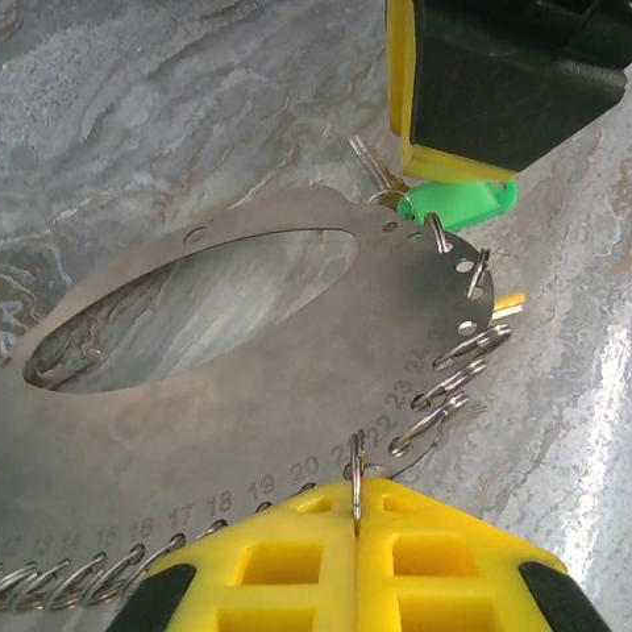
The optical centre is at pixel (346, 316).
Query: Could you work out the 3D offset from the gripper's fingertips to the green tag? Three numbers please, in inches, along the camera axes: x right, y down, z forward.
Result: (1.7, -3.0, 4.0)
